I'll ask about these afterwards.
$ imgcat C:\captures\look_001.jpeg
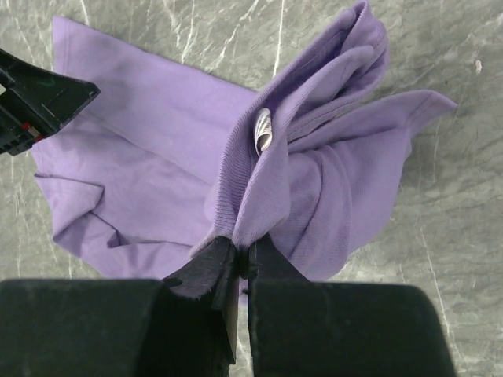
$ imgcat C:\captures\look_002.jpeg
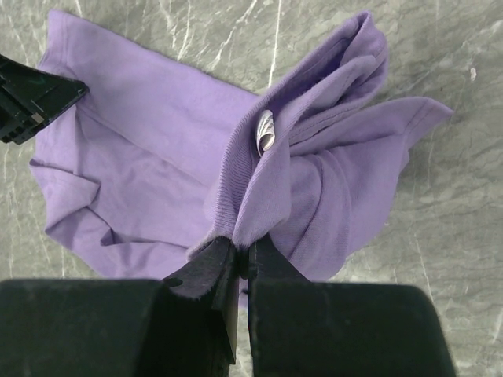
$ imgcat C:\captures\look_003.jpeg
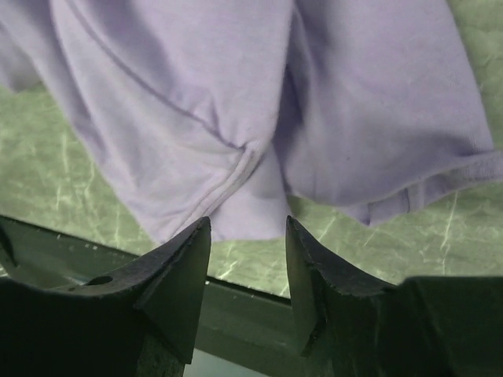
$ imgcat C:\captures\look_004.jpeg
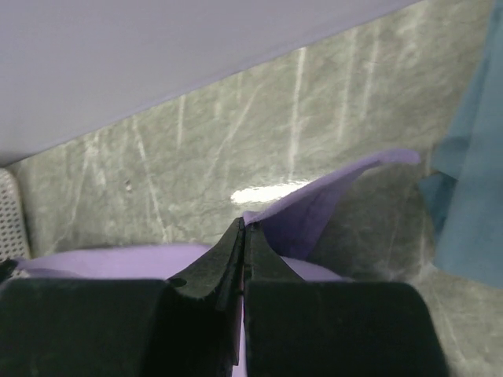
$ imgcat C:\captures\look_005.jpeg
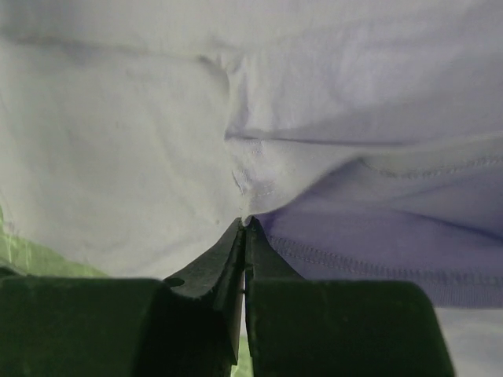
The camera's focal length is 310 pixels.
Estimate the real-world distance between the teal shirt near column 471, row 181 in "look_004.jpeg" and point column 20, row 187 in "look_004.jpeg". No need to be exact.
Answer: 73 centimeters
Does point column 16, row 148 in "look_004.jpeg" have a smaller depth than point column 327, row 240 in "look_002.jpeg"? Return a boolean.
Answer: false
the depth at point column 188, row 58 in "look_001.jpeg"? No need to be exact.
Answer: 32 centimeters
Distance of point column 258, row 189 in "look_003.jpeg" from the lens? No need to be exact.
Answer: 18 centimeters
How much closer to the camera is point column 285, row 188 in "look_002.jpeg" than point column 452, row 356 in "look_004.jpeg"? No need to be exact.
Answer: 9 centimeters
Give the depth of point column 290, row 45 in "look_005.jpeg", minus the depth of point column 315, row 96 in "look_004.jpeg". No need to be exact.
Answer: -9 centimeters
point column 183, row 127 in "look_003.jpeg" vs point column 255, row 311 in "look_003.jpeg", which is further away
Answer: point column 255, row 311 in "look_003.jpeg"
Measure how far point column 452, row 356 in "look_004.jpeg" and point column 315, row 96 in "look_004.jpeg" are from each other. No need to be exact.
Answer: 23 centimeters
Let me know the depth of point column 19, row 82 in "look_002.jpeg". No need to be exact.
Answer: 30 centimeters
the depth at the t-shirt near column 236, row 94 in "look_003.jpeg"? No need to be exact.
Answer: 14 centimeters
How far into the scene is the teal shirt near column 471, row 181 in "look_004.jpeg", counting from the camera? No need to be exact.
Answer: 18 centimeters
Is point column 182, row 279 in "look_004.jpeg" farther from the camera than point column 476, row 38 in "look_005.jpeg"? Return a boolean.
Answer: false
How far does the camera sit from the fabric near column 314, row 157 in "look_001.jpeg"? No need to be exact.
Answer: 17 centimeters
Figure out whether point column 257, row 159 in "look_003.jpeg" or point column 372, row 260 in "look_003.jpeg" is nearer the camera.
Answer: point column 257, row 159 in "look_003.jpeg"
